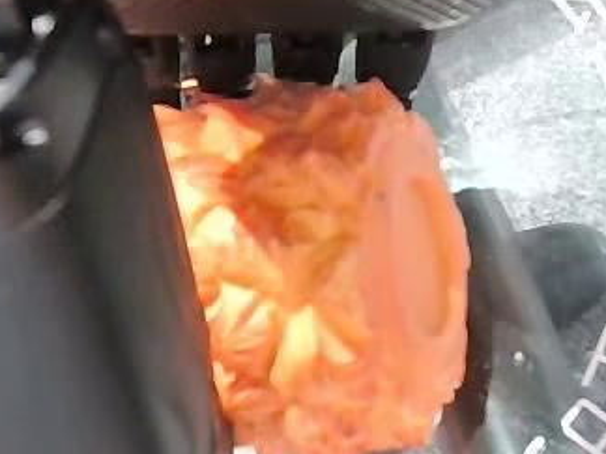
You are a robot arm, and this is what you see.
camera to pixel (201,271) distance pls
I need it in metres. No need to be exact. roughly 0.09 m
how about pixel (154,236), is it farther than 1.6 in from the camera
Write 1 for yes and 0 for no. 1
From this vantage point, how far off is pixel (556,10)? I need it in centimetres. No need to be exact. roughly 17 cm
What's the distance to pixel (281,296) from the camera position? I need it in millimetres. roughly 90 mm
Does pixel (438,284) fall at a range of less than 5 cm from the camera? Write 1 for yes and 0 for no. 0
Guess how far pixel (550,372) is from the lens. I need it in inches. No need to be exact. roughly 6 in
